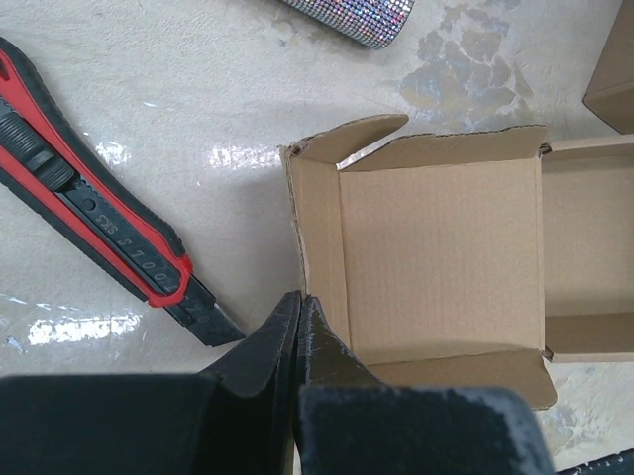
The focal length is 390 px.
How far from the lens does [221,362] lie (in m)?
0.084

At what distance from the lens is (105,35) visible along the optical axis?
173mm

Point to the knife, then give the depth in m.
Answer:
(99, 228), 0.166 m

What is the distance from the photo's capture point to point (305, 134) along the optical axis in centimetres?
20.5

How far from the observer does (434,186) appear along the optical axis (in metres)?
0.191

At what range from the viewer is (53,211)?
0.157 metres

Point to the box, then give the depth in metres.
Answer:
(441, 257), 0.193 metres

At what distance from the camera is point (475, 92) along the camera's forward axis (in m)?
0.237

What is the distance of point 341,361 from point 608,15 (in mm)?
325

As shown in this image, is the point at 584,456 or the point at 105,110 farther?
the point at 584,456

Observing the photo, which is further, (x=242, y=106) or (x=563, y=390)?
(x=563, y=390)

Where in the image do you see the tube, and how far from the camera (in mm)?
(347, 15), 182 mm

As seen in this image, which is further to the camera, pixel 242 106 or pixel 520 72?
pixel 520 72

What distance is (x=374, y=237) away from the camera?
190 millimetres

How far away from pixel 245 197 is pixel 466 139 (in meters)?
0.109

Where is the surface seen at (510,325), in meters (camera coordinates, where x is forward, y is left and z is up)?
(0.195, -0.095, -0.043)

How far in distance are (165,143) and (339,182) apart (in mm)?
85

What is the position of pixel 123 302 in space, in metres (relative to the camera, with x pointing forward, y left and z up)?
(0.182, 0.095, -0.029)

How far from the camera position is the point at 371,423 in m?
0.031

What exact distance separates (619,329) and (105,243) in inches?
10.78
